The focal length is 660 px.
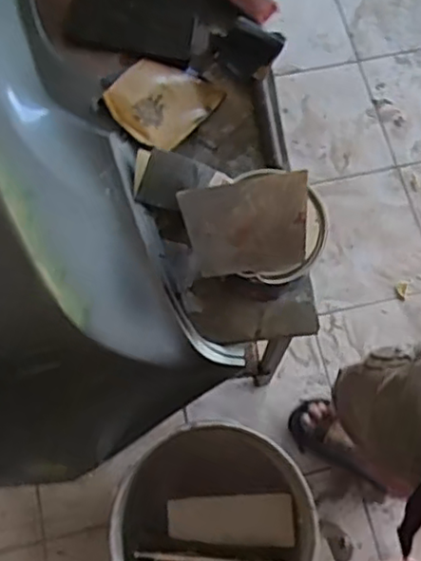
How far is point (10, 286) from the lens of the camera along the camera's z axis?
708mm

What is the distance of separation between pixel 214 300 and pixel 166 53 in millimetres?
347

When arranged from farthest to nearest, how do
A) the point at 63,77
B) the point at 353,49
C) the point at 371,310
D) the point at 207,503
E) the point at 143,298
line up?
the point at 353,49 → the point at 371,310 → the point at 207,503 → the point at 63,77 → the point at 143,298

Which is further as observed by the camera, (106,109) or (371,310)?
(371,310)

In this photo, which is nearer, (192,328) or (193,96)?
(192,328)

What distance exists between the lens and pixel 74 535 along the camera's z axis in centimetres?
124.0

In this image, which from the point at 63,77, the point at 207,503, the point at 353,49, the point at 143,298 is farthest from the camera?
the point at 353,49

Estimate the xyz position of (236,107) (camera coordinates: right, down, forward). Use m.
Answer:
(0.034, -0.228, 0.862)

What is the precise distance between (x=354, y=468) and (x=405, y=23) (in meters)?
1.07

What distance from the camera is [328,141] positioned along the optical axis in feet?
4.84

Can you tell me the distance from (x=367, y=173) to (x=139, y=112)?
2.623ft

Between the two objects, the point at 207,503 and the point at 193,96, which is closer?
the point at 193,96

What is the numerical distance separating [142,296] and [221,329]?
0.11m

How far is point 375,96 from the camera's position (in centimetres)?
153.7

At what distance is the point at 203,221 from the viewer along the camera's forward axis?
2.380 feet

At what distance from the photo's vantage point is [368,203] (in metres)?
1.44

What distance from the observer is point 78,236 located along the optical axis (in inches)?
27.97

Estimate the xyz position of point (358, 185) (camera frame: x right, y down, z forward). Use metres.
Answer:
(0.329, -0.211, 1.454)

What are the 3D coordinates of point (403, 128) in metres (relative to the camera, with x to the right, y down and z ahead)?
(0.444, -0.350, 1.498)

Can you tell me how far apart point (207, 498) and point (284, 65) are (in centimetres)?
101.1

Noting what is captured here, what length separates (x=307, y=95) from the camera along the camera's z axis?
1.50 m

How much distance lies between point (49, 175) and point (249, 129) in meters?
0.28

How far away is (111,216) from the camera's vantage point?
2.427 ft
